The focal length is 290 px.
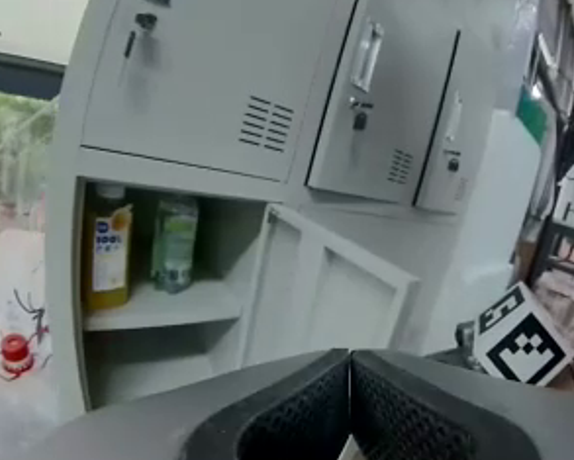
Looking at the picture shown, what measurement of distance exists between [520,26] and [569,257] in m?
1.998

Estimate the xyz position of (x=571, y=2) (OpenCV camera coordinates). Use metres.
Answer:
(4.307, -3.574, 2.537)

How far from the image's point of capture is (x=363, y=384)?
0.315ft

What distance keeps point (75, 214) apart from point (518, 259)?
187.7cm

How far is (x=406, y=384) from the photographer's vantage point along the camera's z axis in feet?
0.263

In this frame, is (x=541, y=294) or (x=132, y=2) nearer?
(x=132, y=2)

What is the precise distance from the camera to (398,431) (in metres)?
0.077

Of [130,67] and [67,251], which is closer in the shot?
[130,67]

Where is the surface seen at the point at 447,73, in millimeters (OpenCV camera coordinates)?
(335, -336, 521)

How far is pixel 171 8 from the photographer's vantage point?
270 millimetres

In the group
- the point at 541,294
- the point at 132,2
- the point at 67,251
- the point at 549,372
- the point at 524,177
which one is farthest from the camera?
the point at 541,294

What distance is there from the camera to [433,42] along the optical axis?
18.55 inches

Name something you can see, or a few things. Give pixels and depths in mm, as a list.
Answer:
- bottles (110, 253): 408 mm

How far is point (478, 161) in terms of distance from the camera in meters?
0.701

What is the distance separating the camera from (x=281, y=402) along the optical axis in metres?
0.077

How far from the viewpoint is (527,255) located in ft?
4.603

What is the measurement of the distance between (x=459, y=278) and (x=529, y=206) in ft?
2.766

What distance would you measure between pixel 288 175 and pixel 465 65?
512 mm
